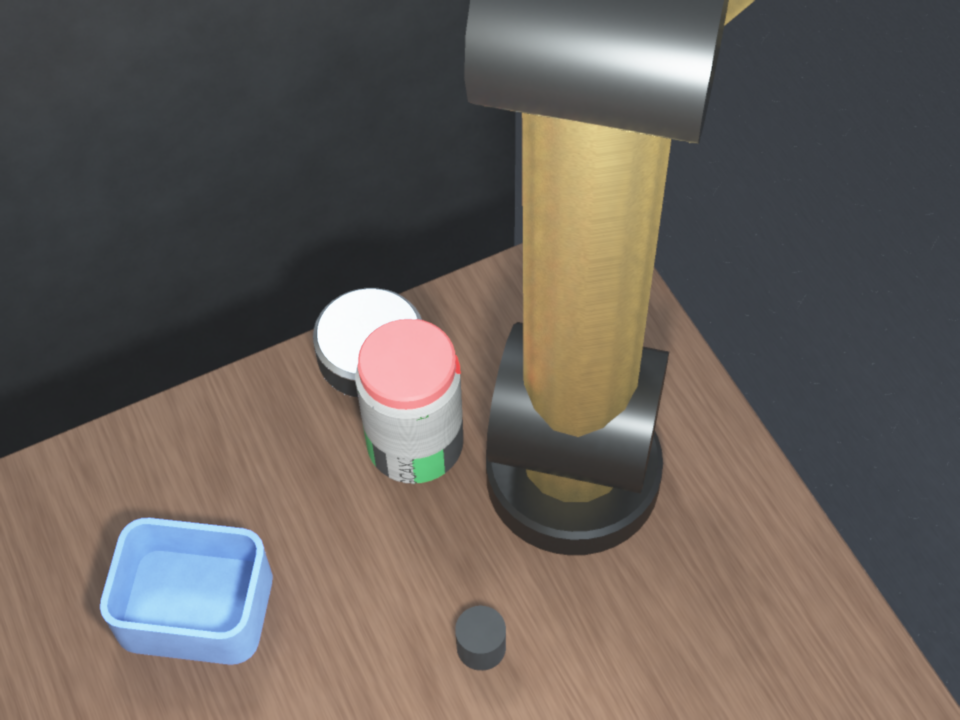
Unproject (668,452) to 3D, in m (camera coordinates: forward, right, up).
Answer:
(1.109, 0.141, -0.069)

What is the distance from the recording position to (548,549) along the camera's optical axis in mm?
1060

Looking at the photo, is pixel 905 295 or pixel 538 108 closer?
pixel 538 108

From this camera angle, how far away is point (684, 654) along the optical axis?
1.024 m

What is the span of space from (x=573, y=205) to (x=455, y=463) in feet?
1.322

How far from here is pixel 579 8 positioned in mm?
626

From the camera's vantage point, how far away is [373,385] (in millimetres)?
1002

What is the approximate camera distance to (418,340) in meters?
1.021

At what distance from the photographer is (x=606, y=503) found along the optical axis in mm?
1048

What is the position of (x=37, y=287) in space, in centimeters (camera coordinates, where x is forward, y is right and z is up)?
(128.6, -38.4, 6.3)

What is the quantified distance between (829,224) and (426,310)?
972mm

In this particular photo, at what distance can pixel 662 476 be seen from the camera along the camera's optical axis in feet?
3.604

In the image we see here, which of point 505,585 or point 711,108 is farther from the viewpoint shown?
point 711,108

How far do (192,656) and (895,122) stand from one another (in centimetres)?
143.0

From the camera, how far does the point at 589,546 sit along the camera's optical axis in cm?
105.0

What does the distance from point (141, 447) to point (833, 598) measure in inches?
20.51

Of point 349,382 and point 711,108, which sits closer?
point 349,382
